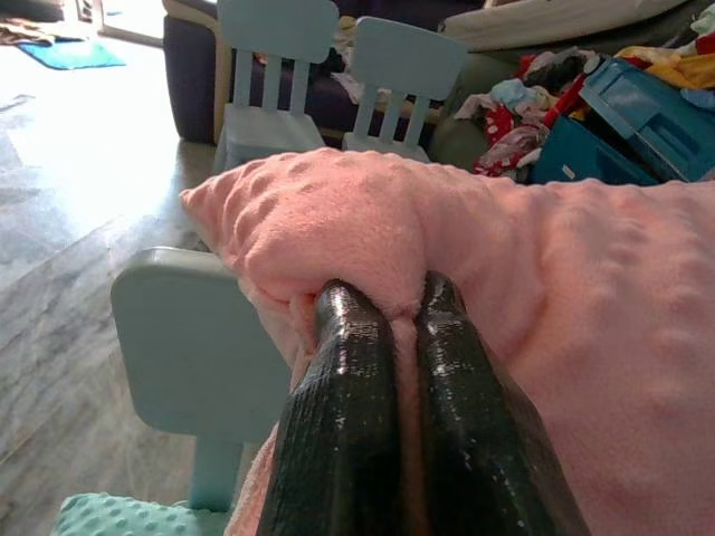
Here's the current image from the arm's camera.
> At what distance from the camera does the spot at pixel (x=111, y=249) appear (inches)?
48.9 inches
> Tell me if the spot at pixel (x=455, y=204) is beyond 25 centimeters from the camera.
No
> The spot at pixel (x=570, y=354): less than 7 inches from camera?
Yes
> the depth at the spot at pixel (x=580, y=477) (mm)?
93 millimeters
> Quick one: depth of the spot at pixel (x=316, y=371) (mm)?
68 millimeters
